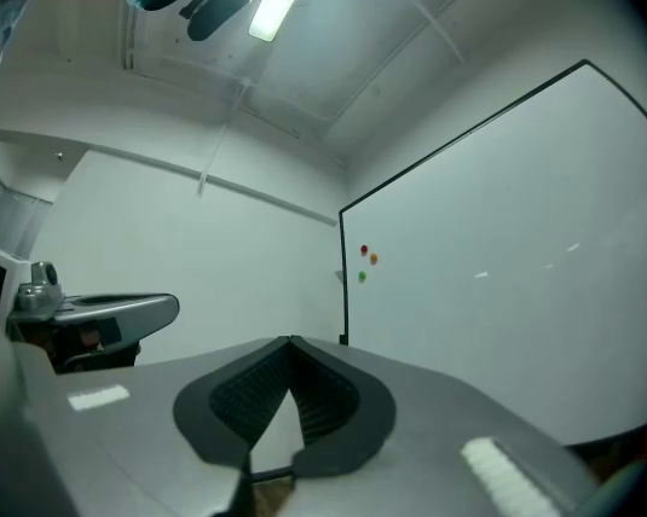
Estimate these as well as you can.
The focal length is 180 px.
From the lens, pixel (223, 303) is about 98.4cm away.
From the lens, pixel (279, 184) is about 146.2cm away.
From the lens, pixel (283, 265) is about 132.4cm away.
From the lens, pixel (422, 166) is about 57.9cm away.
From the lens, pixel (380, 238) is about 67.7cm away.
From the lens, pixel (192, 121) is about 110.1cm away.
